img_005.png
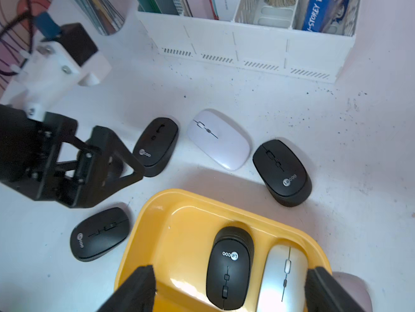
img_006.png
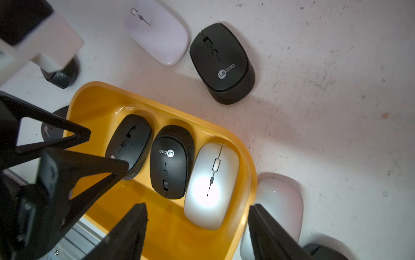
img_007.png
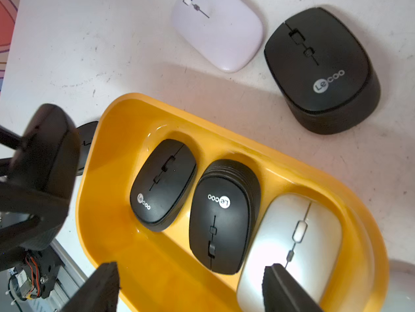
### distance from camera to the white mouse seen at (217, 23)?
0.221 m.

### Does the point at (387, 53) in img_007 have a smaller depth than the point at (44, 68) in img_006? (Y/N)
N.

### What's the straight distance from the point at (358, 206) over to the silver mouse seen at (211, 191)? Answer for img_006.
0.169 m.

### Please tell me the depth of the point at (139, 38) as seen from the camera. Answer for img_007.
0.288 m.

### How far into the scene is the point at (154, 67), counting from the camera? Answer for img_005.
0.431 m.

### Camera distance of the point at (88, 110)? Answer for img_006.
0.209 m.

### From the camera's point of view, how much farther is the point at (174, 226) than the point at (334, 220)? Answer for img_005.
0.058 m.

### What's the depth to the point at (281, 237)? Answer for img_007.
0.179 m.

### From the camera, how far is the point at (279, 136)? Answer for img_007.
0.208 m.

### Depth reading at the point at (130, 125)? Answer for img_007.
0.243 m.

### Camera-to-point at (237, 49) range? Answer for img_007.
0.214 m.

